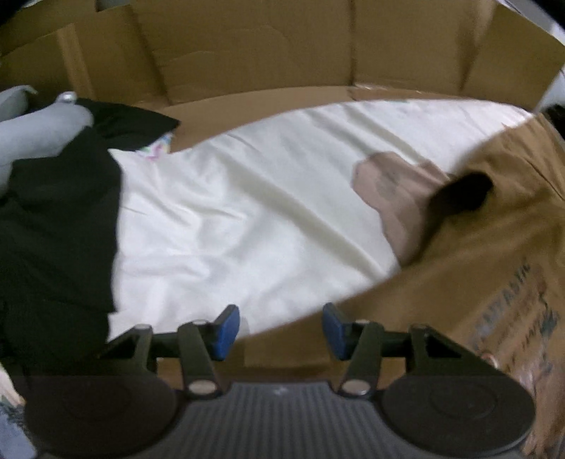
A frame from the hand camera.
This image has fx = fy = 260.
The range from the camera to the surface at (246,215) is 0.208 m.
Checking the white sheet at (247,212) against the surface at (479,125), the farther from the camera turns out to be the surface at (479,125).
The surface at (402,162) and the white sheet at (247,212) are 0.165 m apart.
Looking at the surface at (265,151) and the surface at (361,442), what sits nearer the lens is the surface at (361,442).
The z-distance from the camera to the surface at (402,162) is 0.241 m.
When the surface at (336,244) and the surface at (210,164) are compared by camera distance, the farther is the surface at (210,164).
